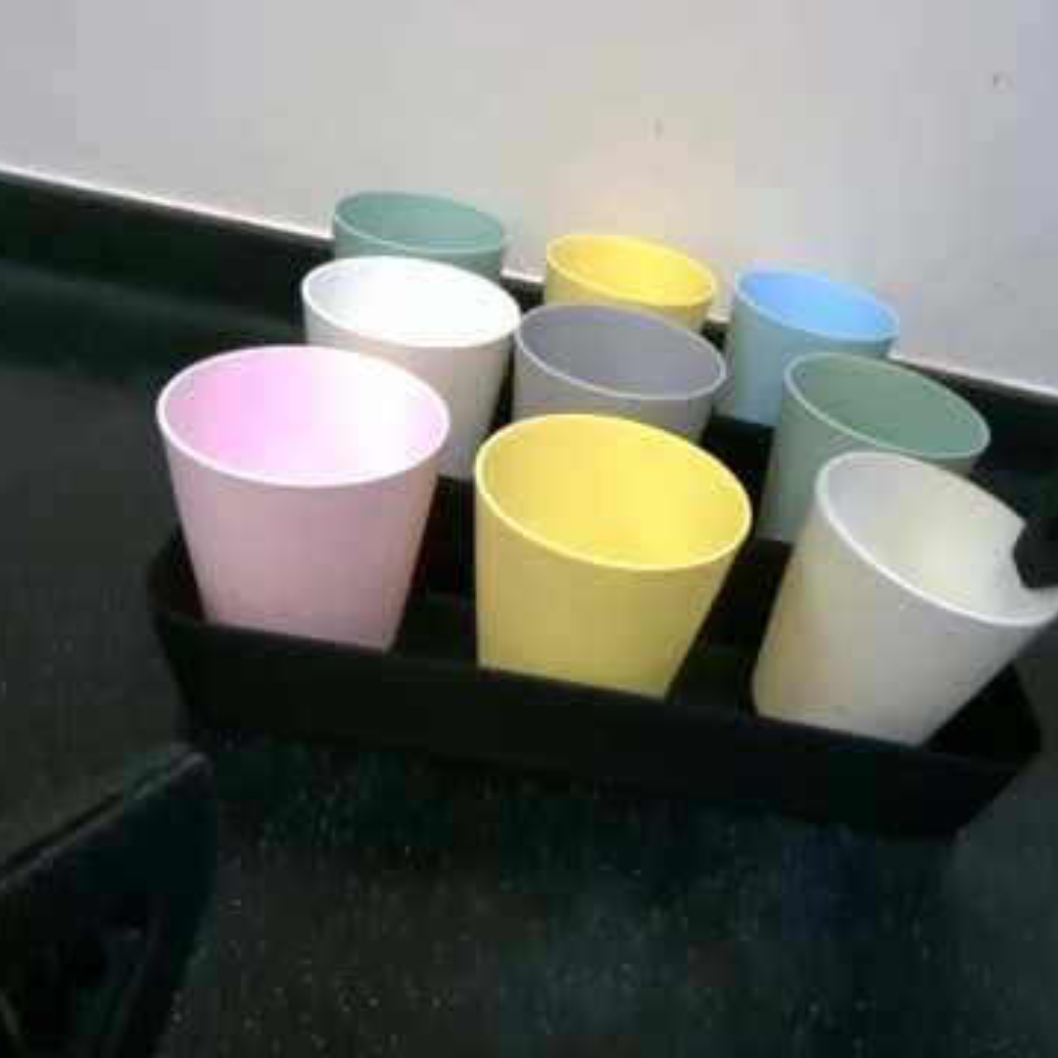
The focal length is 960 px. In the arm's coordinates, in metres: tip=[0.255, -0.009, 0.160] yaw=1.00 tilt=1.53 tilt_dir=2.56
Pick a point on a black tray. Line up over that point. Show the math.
Black tray: at (495, 721)
Where the gripper would land: below the image
Error right in the image: about -0.023 m
Error up in the image: about 0.139 m
Image right, in the arm's axes = (cos(yaw), sin(yaw)) = (cos(1.00), sin(1.00)) = (0.540, 0.841)
Image up, in the arm's axes = (-sin(yaw), cos(yaw)) = (-0.841, 0.540)
Move = error right * image right + error up * image up = -0.023 * (0.540, 0.841) + 0.139 * (-0.841, 0.540) = (-0.129, 0.056) m
Target = tip + move = (0.255, -0.009) + (-0.129, 0.056) = (0.126, 0.047) m
Distance to move = sqrt((-0.129)^2 + 0.056^2) = 0.141 m
Lined up to begin with (within 0.02 m)? 0.141 >= 0.02, so no
